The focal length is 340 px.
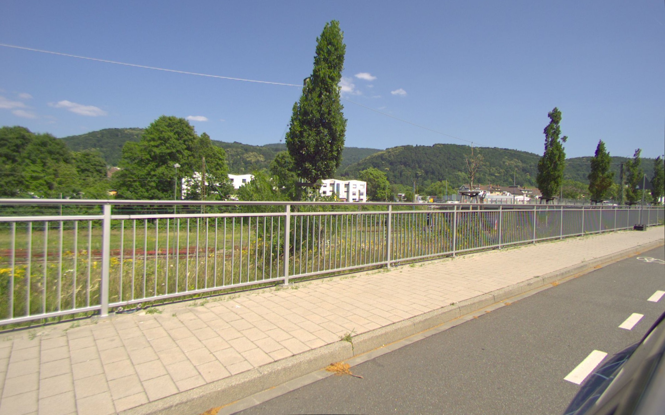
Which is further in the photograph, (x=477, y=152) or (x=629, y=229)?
(x=629, y=229)

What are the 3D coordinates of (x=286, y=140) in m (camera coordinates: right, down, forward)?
(-0.97, -1.44, 8.10)

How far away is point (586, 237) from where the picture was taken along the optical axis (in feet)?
44.3

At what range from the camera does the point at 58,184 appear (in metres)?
70.5

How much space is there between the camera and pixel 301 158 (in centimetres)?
811

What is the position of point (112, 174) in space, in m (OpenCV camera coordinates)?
(-47.54, -6.10, 75.77)

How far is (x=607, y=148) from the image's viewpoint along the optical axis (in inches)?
827

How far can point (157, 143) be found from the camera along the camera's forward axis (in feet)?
249

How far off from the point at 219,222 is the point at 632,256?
38.5ft

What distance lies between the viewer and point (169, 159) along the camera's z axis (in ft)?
256

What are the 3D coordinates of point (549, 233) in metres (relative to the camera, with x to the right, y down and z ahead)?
(7.93, 1.05, 12.31)

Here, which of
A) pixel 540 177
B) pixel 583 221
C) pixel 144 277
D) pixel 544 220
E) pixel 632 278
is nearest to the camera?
pixel 632 278

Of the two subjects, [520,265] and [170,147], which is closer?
[520,265]

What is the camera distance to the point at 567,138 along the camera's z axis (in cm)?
1640

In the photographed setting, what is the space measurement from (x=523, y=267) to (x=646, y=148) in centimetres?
2668

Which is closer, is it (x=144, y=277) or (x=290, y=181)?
(x=290, y=181)

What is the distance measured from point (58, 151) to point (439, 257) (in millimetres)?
86036

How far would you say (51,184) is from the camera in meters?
69.8

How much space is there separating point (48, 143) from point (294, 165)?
8404 cm

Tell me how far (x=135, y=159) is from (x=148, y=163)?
15.4 feet

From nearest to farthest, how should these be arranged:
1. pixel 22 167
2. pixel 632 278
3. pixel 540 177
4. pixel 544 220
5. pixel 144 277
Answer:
pixel 632 278 → pixel 544 220 → pixel 540 177 → pixel 144 277 → pixel 22 167

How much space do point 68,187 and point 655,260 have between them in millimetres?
84196

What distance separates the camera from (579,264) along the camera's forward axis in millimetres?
7972
